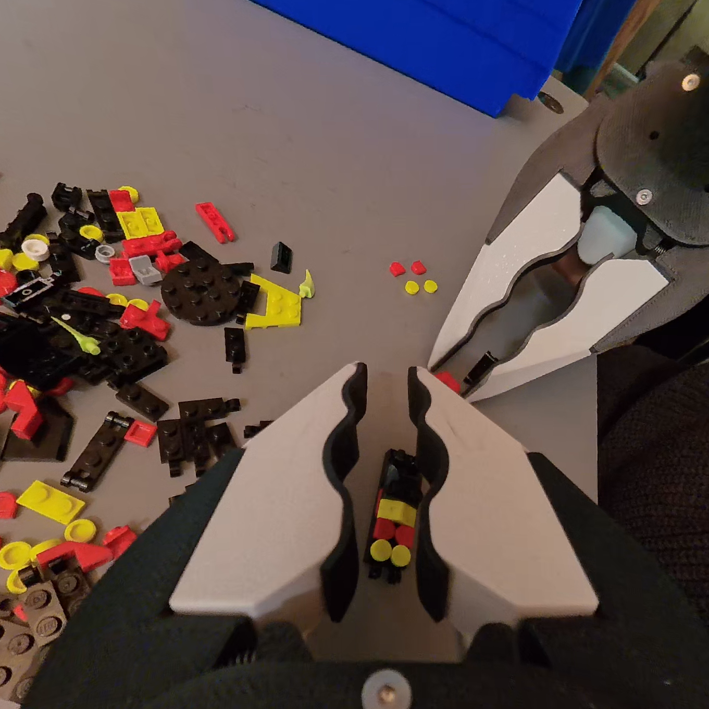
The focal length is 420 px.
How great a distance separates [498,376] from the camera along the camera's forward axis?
0.193m

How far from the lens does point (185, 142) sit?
0.254m

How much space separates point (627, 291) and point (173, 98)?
0.264 m

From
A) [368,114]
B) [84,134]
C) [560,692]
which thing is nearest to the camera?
[560,692]

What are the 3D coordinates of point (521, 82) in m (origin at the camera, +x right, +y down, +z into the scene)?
(0.146, -0.228, 0.381)

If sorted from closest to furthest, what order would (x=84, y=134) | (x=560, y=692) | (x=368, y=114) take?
1. (x=560, y=692)
2. (x=84, y=134)
3. (x=368, y=114)

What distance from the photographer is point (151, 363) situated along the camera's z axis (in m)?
0.170

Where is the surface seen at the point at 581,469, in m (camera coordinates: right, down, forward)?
(0.127, 0.064, 0.214)

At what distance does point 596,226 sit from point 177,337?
19.5 cm

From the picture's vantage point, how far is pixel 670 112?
0.546 feet

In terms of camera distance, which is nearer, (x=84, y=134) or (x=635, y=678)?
(x=635, y=678)

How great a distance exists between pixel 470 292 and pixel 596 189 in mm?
65

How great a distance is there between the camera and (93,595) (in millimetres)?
65

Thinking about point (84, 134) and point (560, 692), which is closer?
point (560, 692)

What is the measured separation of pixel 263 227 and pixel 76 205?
0.261 ft

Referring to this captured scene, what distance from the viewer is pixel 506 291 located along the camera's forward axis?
0.627 feet

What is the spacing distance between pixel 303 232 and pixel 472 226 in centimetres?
12.8

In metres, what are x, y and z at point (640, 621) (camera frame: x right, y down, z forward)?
(0.043, 0.039, 0.053)

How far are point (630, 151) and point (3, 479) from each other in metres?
0.254

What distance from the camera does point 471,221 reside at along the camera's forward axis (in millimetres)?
309

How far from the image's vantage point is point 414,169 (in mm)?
319

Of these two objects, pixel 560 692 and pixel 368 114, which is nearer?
pixel 560 692

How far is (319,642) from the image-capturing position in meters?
0.136
